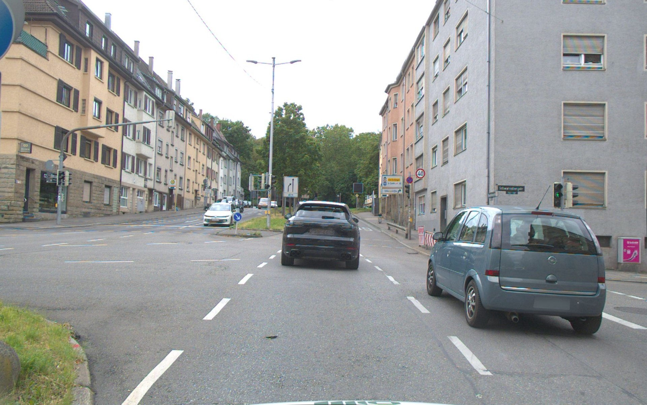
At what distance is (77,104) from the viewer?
39403mm

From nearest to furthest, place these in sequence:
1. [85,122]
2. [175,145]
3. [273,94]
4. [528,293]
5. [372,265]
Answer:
1. [528,293]
2. [372,265]
3. [273,94]
4. [85,122]
5. [175,145]

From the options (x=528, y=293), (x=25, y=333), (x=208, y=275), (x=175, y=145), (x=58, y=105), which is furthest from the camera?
(x=175, y=145)

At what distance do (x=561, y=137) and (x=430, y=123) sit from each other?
46.3 feet

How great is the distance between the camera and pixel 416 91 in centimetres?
4040

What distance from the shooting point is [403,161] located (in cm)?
4634

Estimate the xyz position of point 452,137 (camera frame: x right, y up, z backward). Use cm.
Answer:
(676, 318, -2966)

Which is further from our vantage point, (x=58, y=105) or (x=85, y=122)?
(x=85, y=122)

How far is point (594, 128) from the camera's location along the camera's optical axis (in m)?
22.3

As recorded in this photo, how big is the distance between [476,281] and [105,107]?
41.9m

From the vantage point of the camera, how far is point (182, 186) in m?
70.1

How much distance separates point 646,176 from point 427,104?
16.6 m

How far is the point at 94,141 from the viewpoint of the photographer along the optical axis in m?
42.7

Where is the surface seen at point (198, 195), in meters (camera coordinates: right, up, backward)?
(-18.96, 0.50, -79.18)

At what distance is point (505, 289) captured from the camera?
6.48m

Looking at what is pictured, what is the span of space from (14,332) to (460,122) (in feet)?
83.1

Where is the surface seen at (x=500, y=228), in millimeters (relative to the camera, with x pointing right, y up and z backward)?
(2145, -348, -6813)

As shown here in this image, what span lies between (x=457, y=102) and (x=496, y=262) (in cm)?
2346

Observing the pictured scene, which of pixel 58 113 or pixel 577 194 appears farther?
pixel 58 113

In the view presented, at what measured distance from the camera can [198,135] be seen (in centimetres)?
7728

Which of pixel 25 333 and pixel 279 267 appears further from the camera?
pixel 279 267

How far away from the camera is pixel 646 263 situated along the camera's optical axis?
21.9m

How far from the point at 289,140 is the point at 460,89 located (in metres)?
20.9
